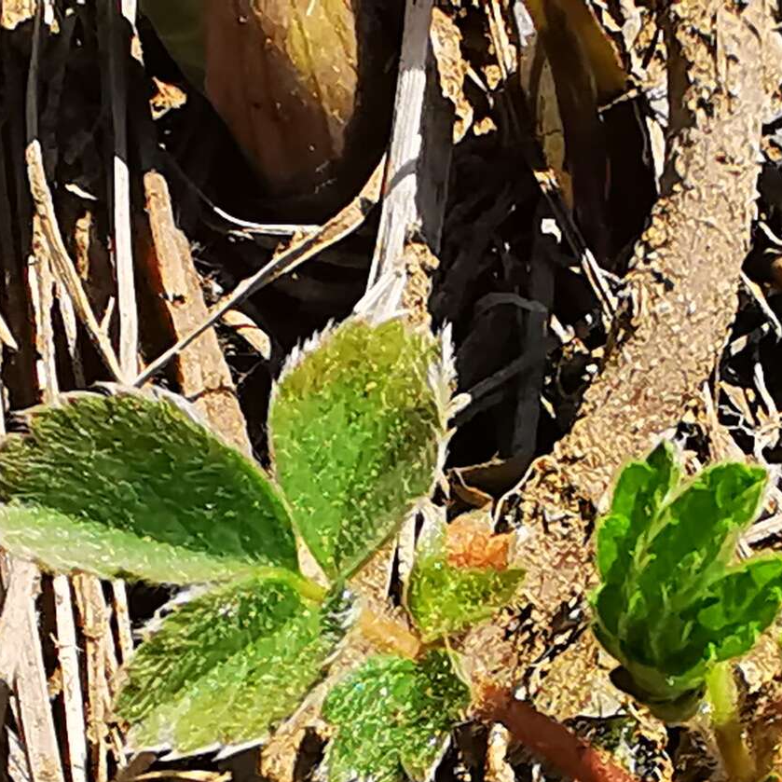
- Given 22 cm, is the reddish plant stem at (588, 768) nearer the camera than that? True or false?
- true
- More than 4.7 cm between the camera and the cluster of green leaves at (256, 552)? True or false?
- true
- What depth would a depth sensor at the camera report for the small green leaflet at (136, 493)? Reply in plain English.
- The small green leaflet at (136, 493) has a depth from the camera of 11.2 cm.
